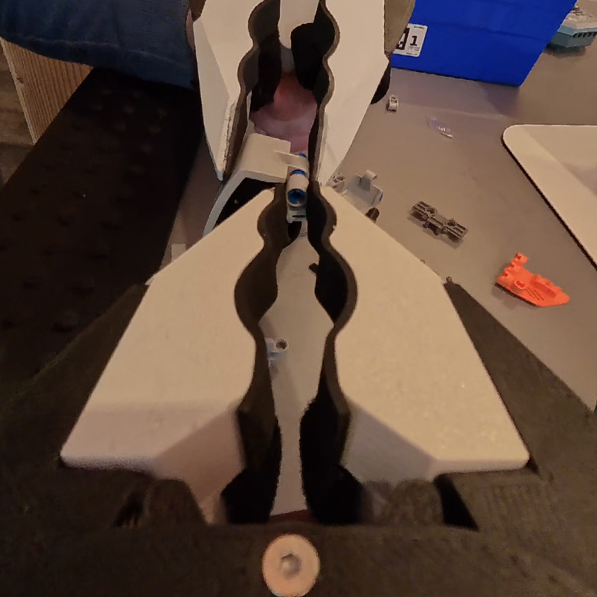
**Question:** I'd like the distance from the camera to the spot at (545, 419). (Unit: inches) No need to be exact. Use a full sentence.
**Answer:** From the viewpoint of this photo, the spot at (545, 419) is 3 inches away.

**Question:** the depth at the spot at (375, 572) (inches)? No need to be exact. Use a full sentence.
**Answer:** In camera coordinates, the spot at (375, 572) has a depth of 2 inches.

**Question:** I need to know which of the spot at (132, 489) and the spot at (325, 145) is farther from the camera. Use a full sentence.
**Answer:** Given the spot at (132, 489) and the spot at (325, 145), the farther one from the lens is the spot at (325, 145).

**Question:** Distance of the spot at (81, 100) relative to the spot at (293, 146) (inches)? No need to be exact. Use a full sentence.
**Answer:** The straight-line distance between the spot at (293, 146) and the spot at (81, 100) is 7 inches.

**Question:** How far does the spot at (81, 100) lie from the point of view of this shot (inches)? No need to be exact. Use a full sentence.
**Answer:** The distance between the camera and the spot at (81, 100) comes out to 13 inches.

